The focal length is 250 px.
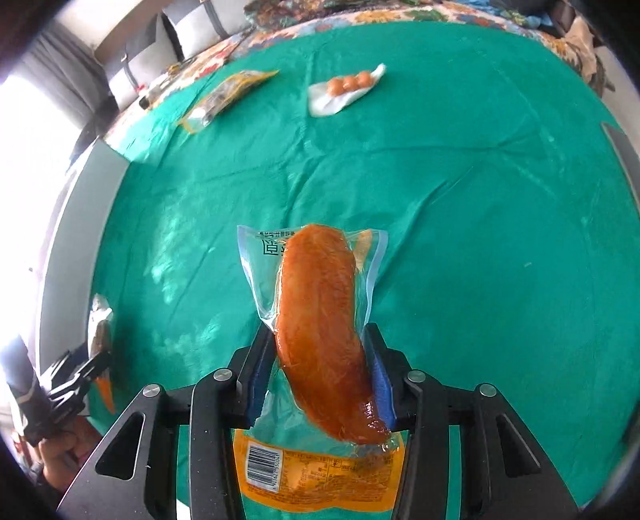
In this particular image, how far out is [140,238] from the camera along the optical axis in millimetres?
256

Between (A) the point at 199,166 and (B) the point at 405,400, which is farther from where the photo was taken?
(A) the point at 199,166

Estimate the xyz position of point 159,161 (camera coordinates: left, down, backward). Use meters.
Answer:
(0.246, -0.162, -0.303)

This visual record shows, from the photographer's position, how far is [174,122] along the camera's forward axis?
0.340m

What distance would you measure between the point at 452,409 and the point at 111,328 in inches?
14.25

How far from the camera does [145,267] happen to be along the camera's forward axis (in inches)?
9.21

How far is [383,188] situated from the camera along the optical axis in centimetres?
17.0

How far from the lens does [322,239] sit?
0.364 ft

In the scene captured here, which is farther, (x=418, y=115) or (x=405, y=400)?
(x=418, y=115)

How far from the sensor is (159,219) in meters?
0.251

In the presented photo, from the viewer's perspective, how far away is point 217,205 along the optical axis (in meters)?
0.220

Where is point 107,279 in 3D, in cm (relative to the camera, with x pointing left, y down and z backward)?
(31.0, 2.0, -26.7)

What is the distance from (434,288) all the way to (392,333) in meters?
0.038

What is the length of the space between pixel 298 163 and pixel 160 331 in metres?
0.205

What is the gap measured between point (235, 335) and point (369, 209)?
0.134m

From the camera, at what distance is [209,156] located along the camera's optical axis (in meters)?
0.254

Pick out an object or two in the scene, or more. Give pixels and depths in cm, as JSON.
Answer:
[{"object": "green cloth", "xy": [460, 240], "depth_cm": 14.2}]

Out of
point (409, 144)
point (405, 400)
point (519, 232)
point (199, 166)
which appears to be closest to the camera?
point (405, 400)
